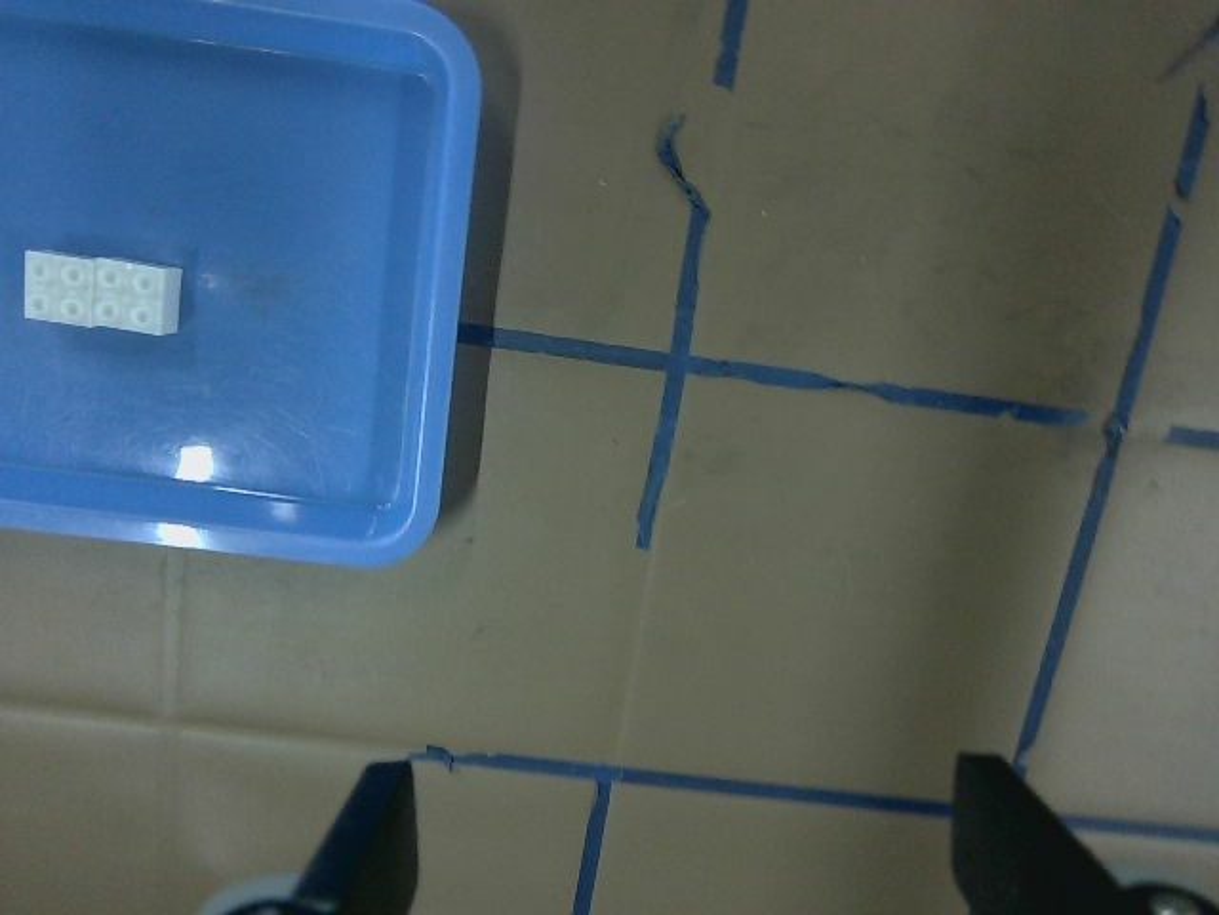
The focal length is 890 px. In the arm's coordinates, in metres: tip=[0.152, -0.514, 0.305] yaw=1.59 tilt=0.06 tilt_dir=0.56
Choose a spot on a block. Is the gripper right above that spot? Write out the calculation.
Block: pixel (58, 281)
Spot straight below the gripper: (618, 471)
Gap right in the image ≈ -0.264 m
Gap up in the image ≈ 0.103 m
Image right, in the arm's axes = (cos(yaw), sin(yaw)) = (cos(1.59), sin(1.59)) = (-0.019, 1.000)
Image up, in the arm's axes = (-sin(yaw), cos(yaw)) = (-1.000, -0.019)
Move = gap right × image right + gap up × image up = -0.264 × (-0.019, 1.000) + 0.103 × (-1.000, -0.019) = (-0.098, -0.266) m
Goal = tip + move = (0.152, -0.514) + (-0.098, -0.266) = (0.054, -0.780) m
Length of the move = √((-0.098)² + (-0.266)²) = 0.283 m
Lined up (within 0.02 m)? 0.283 ≥ 0.02, so no
